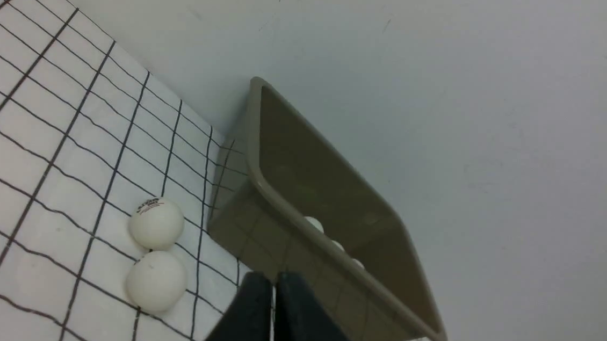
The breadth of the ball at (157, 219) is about 39 millimeters.
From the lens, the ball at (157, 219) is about 372 millimeters away.
